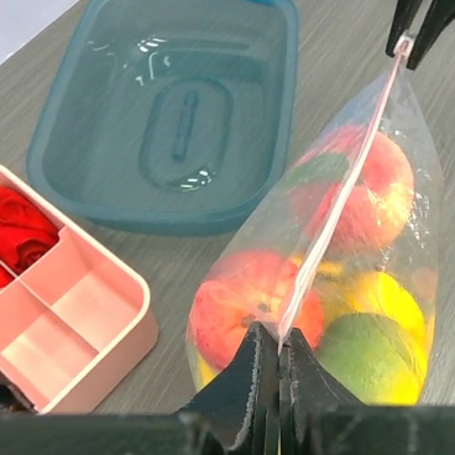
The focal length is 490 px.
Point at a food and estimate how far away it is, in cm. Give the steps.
Position in the image: (374, 356)
Opposite edges: (331, 323), (420, 394)
Size in pixels = √((420 - 331)² + (394 - 323)²) = 114 px
Actual size ≈ 5.7 cm
Depth = focal length × actual size / size in pixels = 490 × 5.7 / 114 = 24.5 cm
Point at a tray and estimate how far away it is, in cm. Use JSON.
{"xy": [71, 325], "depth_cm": 45.7}
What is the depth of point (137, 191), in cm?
53.6
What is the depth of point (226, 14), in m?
0.64
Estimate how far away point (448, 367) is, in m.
0.45
